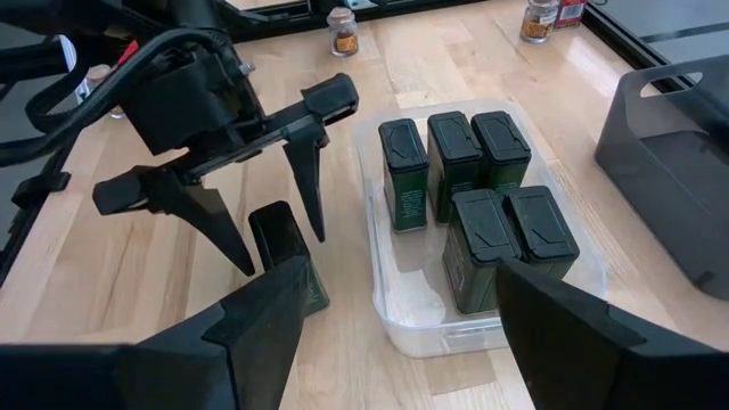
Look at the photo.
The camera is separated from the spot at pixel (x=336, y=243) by 34.1 centimetres.
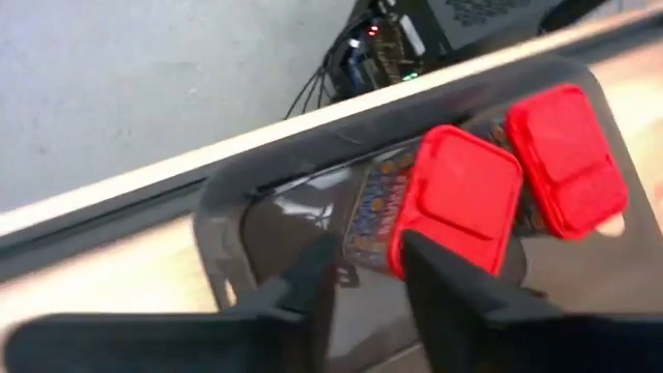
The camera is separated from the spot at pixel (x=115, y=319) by 3.6 centimetres.
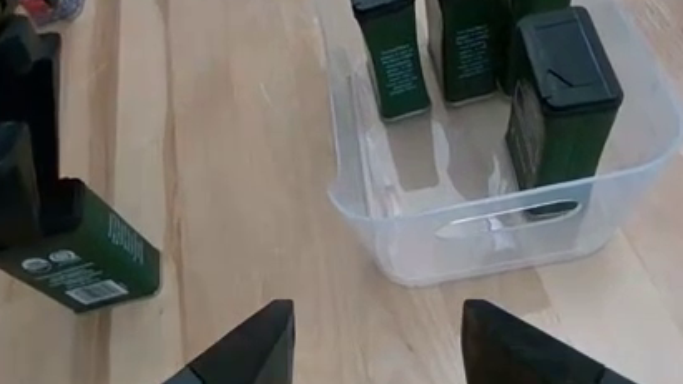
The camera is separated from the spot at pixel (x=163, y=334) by 29.3 centimetres.
